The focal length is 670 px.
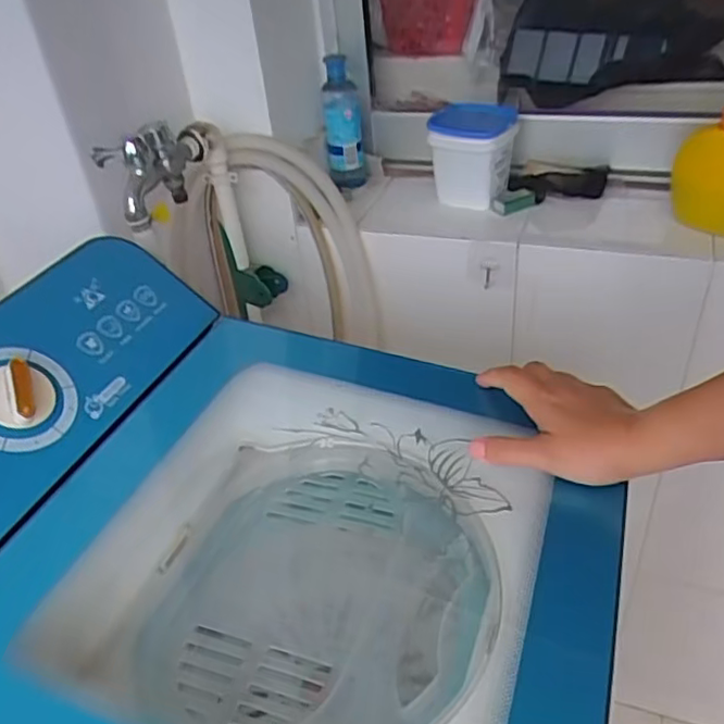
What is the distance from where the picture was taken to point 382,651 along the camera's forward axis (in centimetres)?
60.6

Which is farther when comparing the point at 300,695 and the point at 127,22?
the point at 127,22

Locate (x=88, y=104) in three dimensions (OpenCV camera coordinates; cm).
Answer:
(-35.3, -33.2, 86.5)

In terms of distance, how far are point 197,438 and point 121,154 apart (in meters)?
0.285

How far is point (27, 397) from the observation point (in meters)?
0.489

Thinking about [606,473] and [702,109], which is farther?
[702,109]

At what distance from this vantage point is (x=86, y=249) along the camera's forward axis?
598 mm

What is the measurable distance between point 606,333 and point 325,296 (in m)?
0.360

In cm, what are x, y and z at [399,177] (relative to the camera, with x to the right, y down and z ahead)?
(5.2, -25.5, 92.7)

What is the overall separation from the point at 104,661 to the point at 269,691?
116 millimetres

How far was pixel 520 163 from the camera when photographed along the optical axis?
87.8 centimetres

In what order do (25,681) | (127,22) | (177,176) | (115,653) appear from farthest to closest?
(127,22), (177,176), (115,653), (25,681)

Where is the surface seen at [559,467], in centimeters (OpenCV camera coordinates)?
(13.8, 7.4, 47.0)

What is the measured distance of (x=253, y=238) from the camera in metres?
0.867

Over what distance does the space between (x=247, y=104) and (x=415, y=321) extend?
34.1 centimetres

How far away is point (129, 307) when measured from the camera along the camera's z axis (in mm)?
594

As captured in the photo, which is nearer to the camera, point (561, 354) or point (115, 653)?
point (115, 653)

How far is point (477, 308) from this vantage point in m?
0.834

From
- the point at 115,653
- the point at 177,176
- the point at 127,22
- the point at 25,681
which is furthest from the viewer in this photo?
the point at 127,22

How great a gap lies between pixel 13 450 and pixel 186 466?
152mm

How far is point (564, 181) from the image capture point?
81.7 cm

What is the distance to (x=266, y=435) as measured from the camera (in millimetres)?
589

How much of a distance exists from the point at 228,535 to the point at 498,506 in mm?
215
